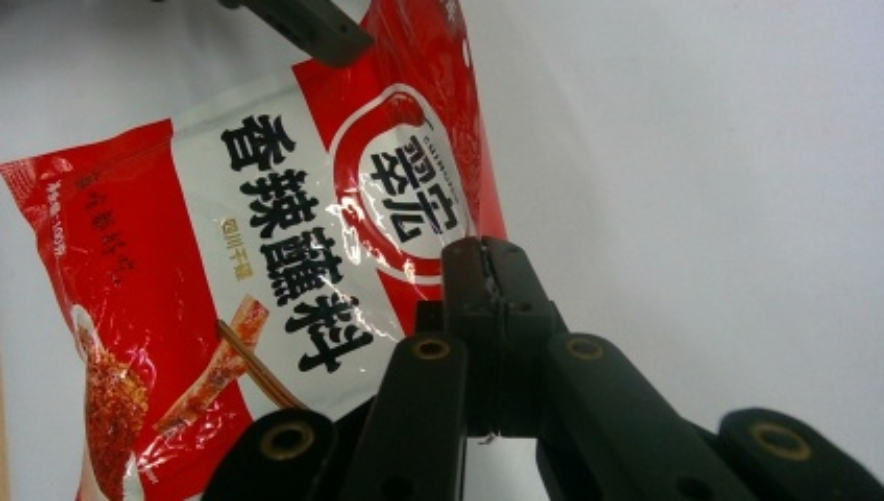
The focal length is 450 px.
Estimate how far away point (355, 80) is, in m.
0.20
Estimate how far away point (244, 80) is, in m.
0.21
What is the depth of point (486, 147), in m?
0.18
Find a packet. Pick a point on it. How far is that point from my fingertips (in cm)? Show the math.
Where the fingertips would meet: at (477, 276), depth ≈ 11.2 cm
Packet: at (261, 213), depth ≈ 17.6 cm
Ahead = object depth - fingertip depth = 17.6 - 11.2 = 6.4 cm
Right of the fingertips ≈ -7.9 cm
Down from the fingertips ≈ -2.1 cm
Straight-line distance = √(ahead² + right² + down²) = √(6.4² + (-7.9)² + (-2.1)²) = 10.4 cm
